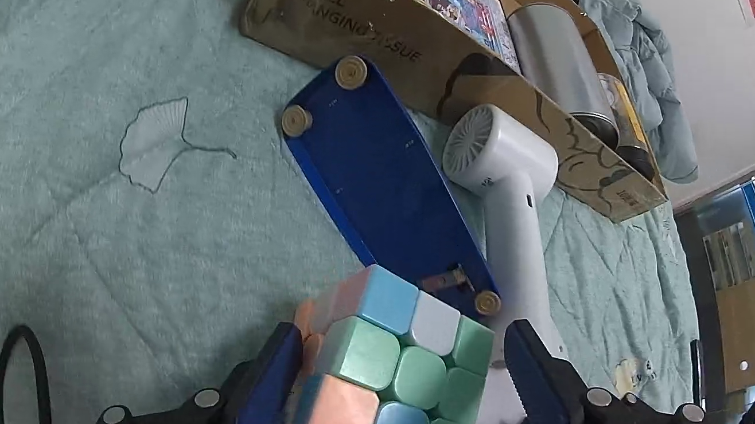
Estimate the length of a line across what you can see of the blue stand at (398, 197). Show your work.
Physical span ≈ 6.0 cm
Edge pixels: (340, 233), (440, 172)
Span in the image = √((440 − 340)² + (233 − 172)²) = 117 px
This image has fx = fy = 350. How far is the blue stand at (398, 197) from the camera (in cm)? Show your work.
Distance = focal length × physical span ÷ span in the image = 350 × 6.0 ÷ 117 = 17.9 cm
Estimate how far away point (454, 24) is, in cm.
17.8
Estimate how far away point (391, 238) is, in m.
0.179
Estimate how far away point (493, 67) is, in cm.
20.5
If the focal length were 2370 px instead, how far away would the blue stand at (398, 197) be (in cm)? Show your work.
Distance = focal length × physical span ÷ span in the image = 2370 × 6.0 ÷ 117 = 121.5 cm
